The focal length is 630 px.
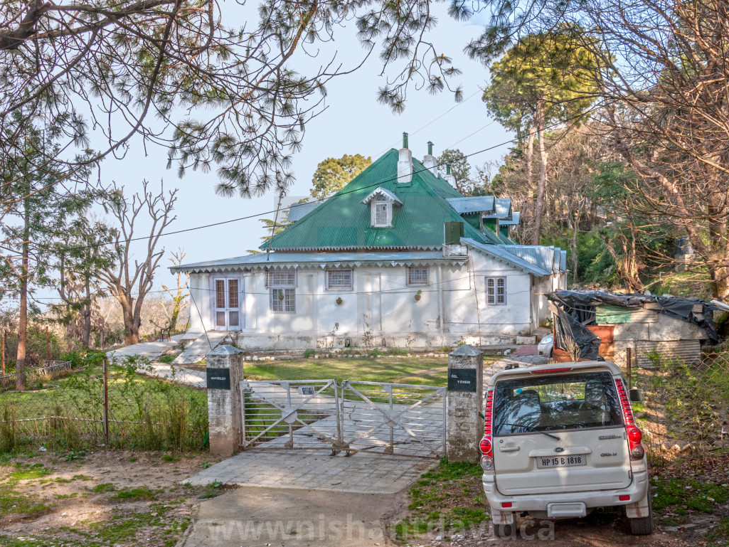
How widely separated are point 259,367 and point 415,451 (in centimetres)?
1341

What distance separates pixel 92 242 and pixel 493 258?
1637 cm

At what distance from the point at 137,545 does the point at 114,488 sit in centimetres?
257

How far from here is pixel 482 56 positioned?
883cm

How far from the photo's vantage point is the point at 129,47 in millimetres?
8499

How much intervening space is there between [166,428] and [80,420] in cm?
200

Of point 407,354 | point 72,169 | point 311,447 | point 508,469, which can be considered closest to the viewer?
point 508,469

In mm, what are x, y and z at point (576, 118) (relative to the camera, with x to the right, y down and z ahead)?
(2530, -1851, 7531)

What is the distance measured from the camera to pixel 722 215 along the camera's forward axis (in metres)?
6.13

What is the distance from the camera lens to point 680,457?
898cm

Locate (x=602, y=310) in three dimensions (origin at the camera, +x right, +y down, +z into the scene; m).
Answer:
(7.28, 1.13, 19.27)

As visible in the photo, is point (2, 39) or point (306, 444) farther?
point (306, 444)

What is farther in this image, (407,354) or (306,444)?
(407,354)

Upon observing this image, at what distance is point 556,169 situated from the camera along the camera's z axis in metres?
45.6

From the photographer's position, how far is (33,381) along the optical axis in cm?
2381

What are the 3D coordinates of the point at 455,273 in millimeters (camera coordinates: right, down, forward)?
(3894, -1, 26964)

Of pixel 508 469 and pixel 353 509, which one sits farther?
pixel 353 509

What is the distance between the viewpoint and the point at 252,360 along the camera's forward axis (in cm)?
2530

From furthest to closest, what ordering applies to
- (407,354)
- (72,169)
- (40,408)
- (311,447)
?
(407,354)
(40,408)
(311,447)
(72,169)

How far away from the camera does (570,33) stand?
819 cm

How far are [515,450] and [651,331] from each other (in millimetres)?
14427

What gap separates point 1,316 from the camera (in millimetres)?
25599

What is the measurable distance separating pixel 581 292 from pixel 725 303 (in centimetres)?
431
